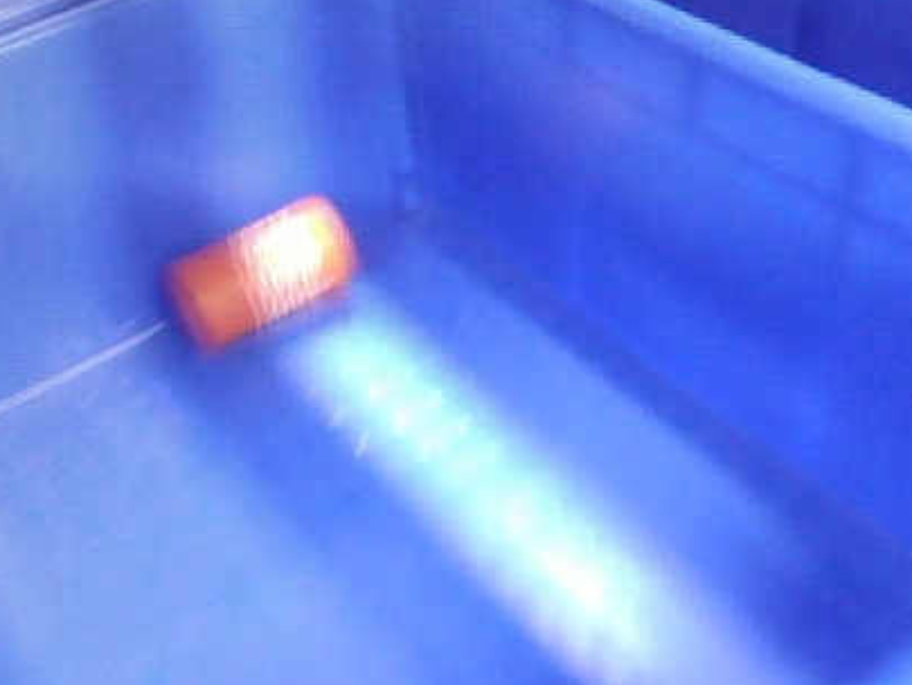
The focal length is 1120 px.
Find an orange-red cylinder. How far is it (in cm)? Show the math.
Location: (257, 267)
Endpoints: (178, 316), (347, 231)
Span in the image = sqrt((347 - 178)**2 + (316 - 231)**2) = 189 px
Physical span ~ 9.4 cm
Distance = focal length * physical span / span in the image = 1120 * 9.4 / 189 = 55.7 cm
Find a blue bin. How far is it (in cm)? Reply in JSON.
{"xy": [629, 316], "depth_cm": 49.1}
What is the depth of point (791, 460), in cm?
44.5
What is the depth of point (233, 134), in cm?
52.2
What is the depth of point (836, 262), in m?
0.378
